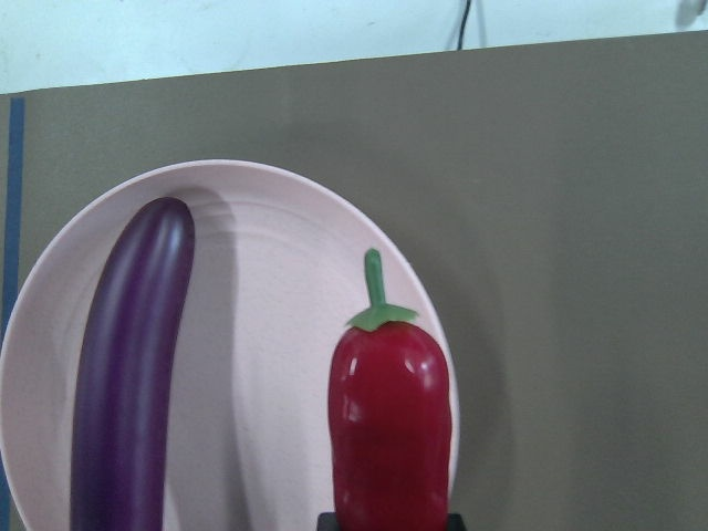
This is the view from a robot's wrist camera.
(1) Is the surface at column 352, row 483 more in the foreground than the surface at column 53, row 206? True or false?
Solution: true
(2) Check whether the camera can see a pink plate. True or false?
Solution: true
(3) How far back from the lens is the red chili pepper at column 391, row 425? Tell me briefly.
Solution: It's about 122 mm away.
